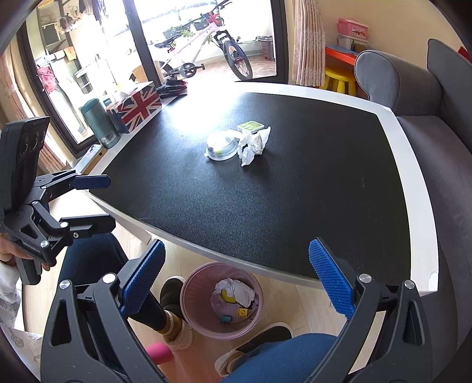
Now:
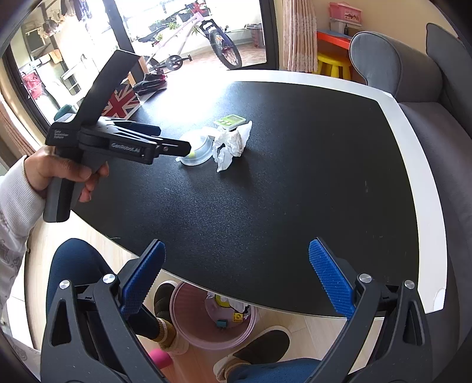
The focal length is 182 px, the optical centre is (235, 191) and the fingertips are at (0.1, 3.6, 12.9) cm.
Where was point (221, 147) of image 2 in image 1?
[245, 146]
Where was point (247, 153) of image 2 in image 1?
[266, 152]
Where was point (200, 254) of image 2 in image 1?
[228, 228]
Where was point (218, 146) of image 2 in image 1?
[243, 145]
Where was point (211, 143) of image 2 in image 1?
[236, 143]
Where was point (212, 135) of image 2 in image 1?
[237, 137]
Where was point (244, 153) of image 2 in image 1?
[263, 152]
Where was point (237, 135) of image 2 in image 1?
[258, 137]
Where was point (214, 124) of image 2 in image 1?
[237, 128]
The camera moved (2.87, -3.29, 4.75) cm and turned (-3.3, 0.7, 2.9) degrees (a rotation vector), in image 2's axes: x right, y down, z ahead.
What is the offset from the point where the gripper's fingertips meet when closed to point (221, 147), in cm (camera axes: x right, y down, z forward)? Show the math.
Match in image 1: (245, 146)
Lens distortion: small
Without the rotation = (245, 146) rotated by (3.3, -0.7, -2.9) degrees = (240, 134)
Parallax in x = 240 - 221 = 19 px
Pixels from centre = 240 - 235 = 5 px
Depth = (focal length × move right - pixels from centre × move ahead) / parallax = (182 × 2.87 - 5 × 4.75) / 19 = (522.34 - 23.75) / 19 = 498.59 / 19 = 26.2 cm
Right of the camera ≈ -2.1 cm
Down from the camera ≈ -6.5 cm
Offset = (right, down, depth) - fingertips = (-2.1, -6.5, 26.2) - (0.1, 3.6, 12.9) = (-2.2, -10.1, 13.3) cm
Between the fingers? no
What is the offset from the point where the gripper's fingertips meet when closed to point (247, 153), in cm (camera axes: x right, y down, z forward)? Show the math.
Match in image 1: (266, 152)
Lens distortion: small
Without the rotation = (266, 152) rotated by (3.3, -0.7, -2.9) degrees = (262, 139)
Parallax in x = 262 - 247 = 15 px
Pixels from centre = 262 - 235 = 27 px
Depth = (focal length × move right - pixels from centre × move ahead) / parallax = (182 × 2.87 - 27 × 4.75) / 15 = (522.34 - 128.25) / 15 = 394.09 / 15 = 26.3 cm
Right of the camera = (x - centre x) × depth / focal length = (247 - 235) × 26.3 / 182 = 1.7 cm
Down from the camera = (y - centre y) × depth / focal length = (153 - 191) × 26.3 / 182 = -5.5 cm
Offset = (right, down, depth) - fingertips = (1.7, -5.5, 26.3) - (0.1, 3.6, 12.9) = (1.6, -9.1, 13.4) cm
Between the fingers? no
